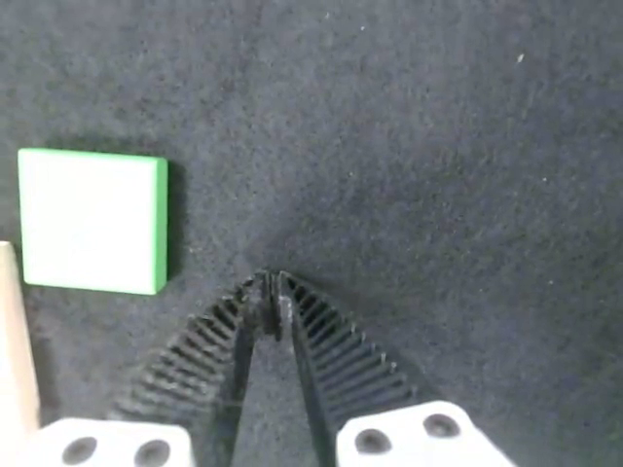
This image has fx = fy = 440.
Could you tell me whether the green square near 93,222 would fit into a gap 2.5 centimetres wide? Yes or no?
no
